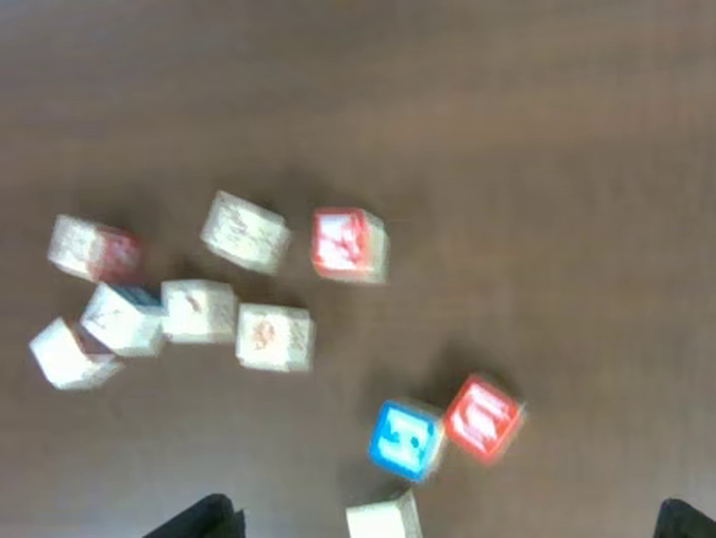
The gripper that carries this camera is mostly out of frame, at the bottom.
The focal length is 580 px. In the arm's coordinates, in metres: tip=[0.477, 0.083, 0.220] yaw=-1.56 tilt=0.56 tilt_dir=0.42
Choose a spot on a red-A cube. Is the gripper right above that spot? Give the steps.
Red-A cube: pixel (485, 416)
Going straight down, the gripper lands at: (545, 415)
Offset right in the image ≈ -0.028 m
Offset up in the image ≈ 0.000 m
Image right, in the arm's axes = (cos(yaw), sin(yaw)) = (cos(-1.56), sin(-1.56)) = (0.011, -1.000)
Image up, in the arm's axes = (-sin(yaw), cos(yaw)) = (1.000, 0.011)
Move = offset right × image right + offset up × image up = -0.028 × (0.011, -1.000) + 0.000 × (1.000, 0.011) = (0.000, 0.028) m
New position = tip + move = (0.477, 0.083) + (0.000, 0.028) = (0.477, 0.111) m
Length of the move = √(0.000² + 0.028²) = 0.028 m
Lined up (within 0.02 m)? 0.028 ≥ 0.02, so no
